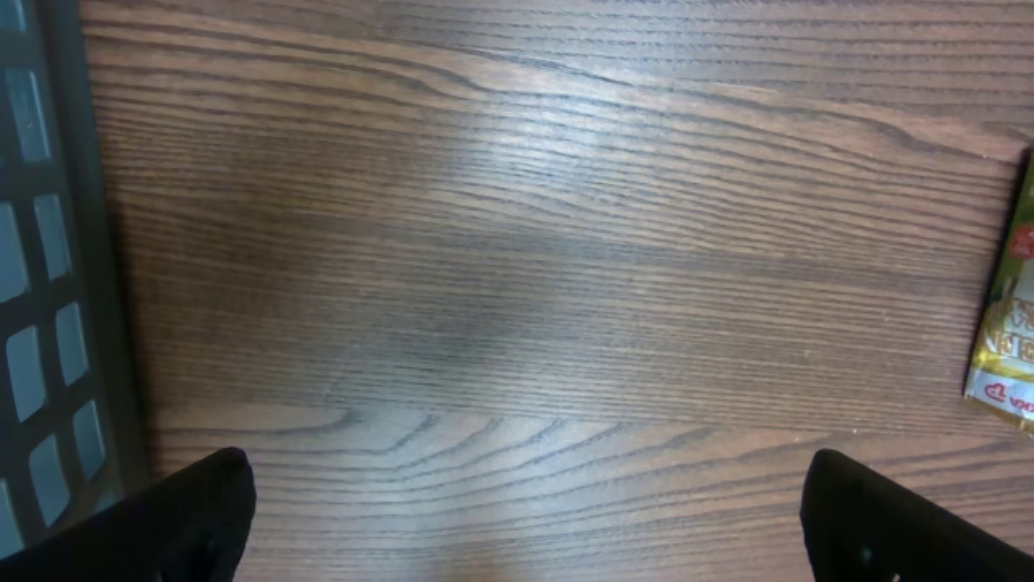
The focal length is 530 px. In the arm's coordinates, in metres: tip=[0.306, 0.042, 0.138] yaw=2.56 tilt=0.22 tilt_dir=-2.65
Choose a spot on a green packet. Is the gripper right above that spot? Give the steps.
Green packet: pixel (999, 382)
Where the gripper would land: (483, 280)
Offset right in the image ≈ 0.265 m
Offset up in the image ≈ -0.056 m
Image right, in the arm's axes = (cos(yaw), sin(yaw)) = (cos(2.56), sin(2.56)) = (-0.836, 0.549)
Image up, in the arm's axes = (-sin(yaw), cos(yaw)) = (-0.549, -0.836)
Move = offset right * image right + offset up * image up = 0.265 * (-0.836, 0.549) + (-0.056) * (-0.549, -0.836) = (-0.191, 0.192) m
Goal = tip + move = (0.306, 0.042) + (-0.191, 0.192) = (0.115, 0.234) m
Distance to move = sqrt((-0.191)^2 + 0.192^2) = 0.271 m
Lined up (within 0.02 m)? 0.271 >= 0.02, so no
